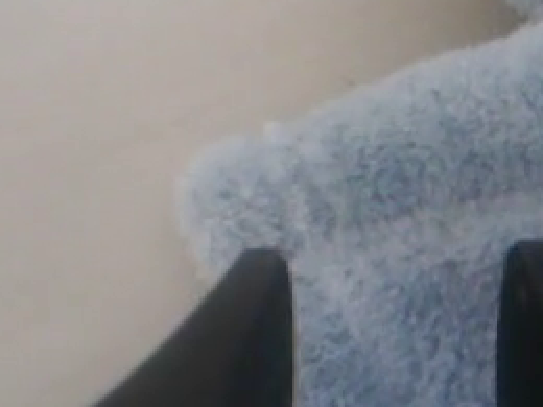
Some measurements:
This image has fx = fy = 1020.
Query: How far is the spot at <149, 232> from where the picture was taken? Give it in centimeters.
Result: 15.5 cm
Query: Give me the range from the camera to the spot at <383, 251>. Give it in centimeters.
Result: 13.5 cm
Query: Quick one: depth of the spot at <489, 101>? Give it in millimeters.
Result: 122 mm
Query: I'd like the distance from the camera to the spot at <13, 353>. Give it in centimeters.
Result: 15.2 cm
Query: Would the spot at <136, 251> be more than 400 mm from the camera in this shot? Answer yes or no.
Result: no
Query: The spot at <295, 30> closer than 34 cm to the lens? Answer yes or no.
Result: yes
